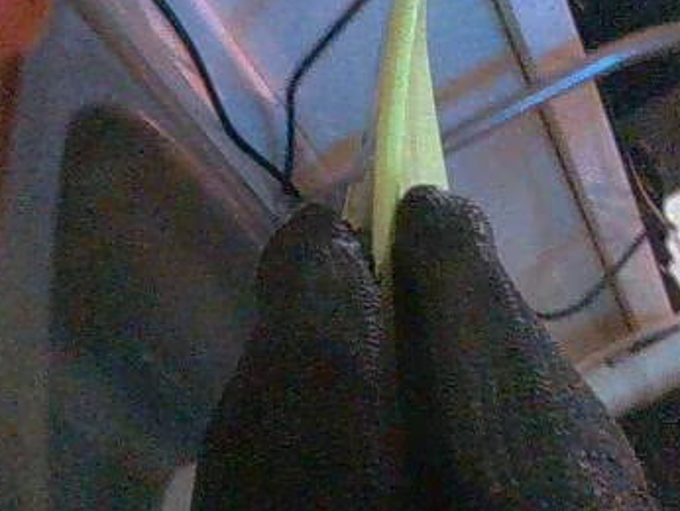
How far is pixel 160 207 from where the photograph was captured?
454mm

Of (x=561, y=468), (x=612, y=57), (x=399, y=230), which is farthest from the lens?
(x=612, y=57)

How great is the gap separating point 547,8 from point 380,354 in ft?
1.62

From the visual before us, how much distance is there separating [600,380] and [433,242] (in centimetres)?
65.9

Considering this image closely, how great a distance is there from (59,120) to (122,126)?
9.6cm

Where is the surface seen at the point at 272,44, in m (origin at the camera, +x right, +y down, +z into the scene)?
(-0.044, -0.137, 0.507)

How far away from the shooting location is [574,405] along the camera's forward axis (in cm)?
6.7

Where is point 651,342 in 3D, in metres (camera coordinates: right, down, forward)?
(0.266, 0.074, 0.704)

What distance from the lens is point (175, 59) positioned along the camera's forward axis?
48.1 centimetres

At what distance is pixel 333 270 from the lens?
0.08m

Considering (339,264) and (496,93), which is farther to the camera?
(496,93)

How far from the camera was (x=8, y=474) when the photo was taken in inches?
7.04

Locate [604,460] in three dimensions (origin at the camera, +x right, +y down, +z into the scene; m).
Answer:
(0.020, 0.016, 0.064)

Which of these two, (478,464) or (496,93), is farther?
(496,93)

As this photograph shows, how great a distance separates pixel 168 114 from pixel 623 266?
0.49 metres

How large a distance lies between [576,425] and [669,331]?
27.04 inches

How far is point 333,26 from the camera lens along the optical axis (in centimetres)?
49.0

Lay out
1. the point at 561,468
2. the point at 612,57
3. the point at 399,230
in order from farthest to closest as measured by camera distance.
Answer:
the point at 612,57 > the point at 399,230 > the point at 561,468

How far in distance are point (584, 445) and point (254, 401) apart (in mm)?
26

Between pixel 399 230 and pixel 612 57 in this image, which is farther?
pixel 612 57

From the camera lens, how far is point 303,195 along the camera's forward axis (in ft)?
1.85

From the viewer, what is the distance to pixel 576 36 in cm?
53.1

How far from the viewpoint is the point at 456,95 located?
56.0 cm
